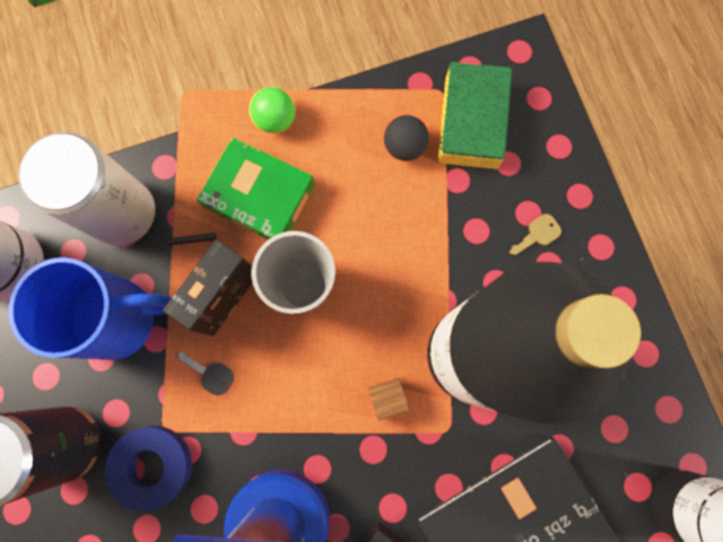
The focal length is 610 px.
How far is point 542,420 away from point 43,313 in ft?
1.36

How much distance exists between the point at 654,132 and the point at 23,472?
1.46 meters

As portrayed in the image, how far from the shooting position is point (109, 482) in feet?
1.73

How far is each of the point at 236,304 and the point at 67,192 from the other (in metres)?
0.17

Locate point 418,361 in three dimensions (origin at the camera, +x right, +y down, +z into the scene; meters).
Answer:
(0.052, 0.083, 0.559)

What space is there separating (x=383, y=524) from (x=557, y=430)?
0.18 metres

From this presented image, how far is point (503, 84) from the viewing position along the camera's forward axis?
1.869ft

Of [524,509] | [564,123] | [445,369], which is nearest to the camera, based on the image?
[445,369]

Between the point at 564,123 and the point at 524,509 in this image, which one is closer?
the point at 524,509

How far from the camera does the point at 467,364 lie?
13.52 inches

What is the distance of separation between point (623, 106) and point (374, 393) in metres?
1.23

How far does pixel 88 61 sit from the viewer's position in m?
1.50

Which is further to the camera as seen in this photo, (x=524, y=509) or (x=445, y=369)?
(x=524, y=509)

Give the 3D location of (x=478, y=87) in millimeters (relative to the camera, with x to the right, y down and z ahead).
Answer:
(109, -171, 569)

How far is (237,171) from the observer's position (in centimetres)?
56.3

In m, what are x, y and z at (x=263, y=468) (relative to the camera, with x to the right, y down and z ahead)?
(-0.087, 0.176, 0.546)

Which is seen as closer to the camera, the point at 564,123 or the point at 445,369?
the point at 445,369

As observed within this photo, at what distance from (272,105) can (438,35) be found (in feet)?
3.50

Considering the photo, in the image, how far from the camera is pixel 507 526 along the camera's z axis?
0.52m

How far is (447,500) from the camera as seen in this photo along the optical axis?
21.19 inches

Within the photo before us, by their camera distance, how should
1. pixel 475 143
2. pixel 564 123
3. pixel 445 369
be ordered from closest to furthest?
pixel 445 369
pixel 475 143
pixel 564 123

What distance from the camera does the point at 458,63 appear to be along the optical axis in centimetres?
57.3

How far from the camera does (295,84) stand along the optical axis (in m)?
1.48
